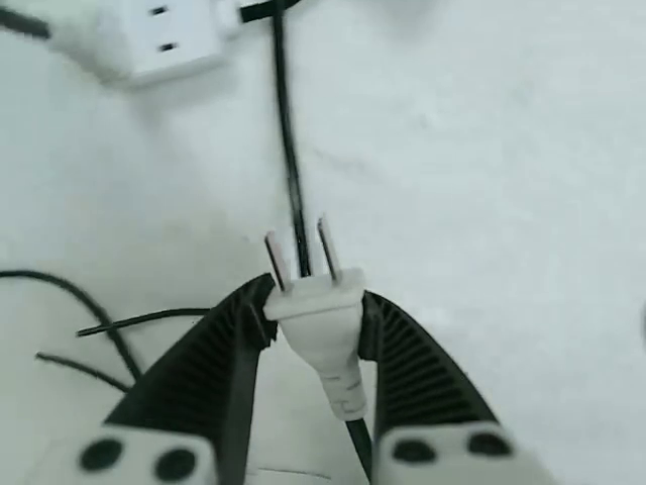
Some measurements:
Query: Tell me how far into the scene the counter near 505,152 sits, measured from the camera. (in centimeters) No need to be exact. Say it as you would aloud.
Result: Eighteen centimetres
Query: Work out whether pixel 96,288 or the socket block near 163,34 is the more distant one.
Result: Pixel 96,288
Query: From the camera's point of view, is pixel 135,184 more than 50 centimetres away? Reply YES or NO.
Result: NO
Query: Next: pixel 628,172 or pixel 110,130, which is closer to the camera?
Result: Pixel 628,172
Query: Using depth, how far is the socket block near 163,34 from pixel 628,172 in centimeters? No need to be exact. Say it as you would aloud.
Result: Eighteen centimetres
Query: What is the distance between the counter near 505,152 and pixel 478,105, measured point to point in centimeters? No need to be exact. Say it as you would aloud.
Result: Two centimetres
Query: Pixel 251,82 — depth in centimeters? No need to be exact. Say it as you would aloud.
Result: Eighteen centimetres
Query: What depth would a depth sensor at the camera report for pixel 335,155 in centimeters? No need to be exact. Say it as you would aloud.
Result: Nineteen centimetres
